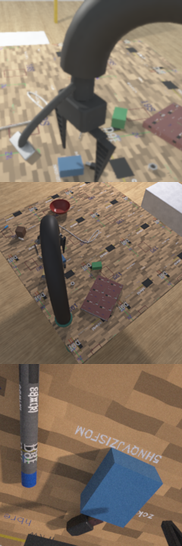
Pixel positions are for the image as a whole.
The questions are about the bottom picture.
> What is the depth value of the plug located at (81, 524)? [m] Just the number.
0.176
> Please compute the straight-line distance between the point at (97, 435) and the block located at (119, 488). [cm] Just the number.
4.1
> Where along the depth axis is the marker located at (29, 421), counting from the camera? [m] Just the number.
0.126
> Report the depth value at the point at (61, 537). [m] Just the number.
0.204
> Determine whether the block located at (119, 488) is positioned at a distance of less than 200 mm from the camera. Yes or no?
Yes.
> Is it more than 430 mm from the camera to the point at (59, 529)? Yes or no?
No.
